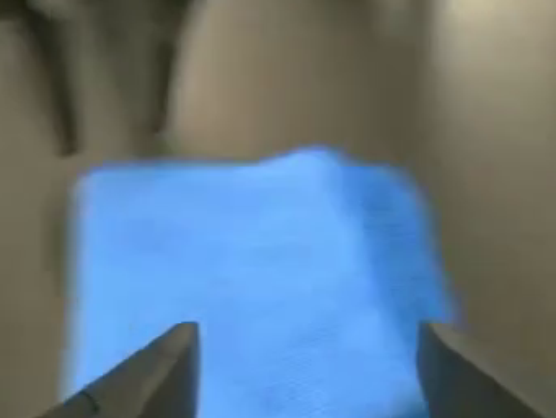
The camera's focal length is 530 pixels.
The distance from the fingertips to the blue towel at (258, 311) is 5 in.
